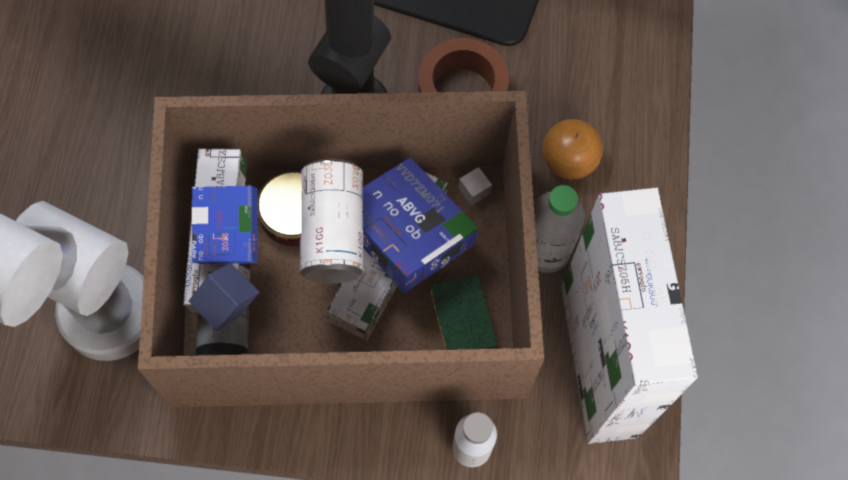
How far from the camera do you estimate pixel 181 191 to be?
1308 millimetres

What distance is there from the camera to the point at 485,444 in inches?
46.49

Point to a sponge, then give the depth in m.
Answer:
(463, 314), 1.296 m

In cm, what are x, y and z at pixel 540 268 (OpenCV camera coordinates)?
(13.6, 3.3, 133.7)

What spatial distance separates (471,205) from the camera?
1.371m

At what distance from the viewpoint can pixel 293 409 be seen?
4.209 ft

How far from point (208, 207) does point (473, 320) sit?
0.321 meters

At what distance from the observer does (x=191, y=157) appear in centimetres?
134.5

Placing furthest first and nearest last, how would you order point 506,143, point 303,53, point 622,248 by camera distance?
point 303,53 → point 506,143 → point 622,248

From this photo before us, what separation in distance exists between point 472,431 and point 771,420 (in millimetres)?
1075

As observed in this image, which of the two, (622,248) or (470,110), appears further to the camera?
(470,110)

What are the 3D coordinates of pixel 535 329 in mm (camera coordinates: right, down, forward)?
(112, 90, 1144)

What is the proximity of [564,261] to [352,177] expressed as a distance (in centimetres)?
27.8

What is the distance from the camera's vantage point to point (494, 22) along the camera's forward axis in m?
1.455

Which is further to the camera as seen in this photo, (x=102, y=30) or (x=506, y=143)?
(x=102, y=30)

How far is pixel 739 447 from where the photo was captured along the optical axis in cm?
204.4

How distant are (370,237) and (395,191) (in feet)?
0.220

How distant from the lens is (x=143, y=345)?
1.131m
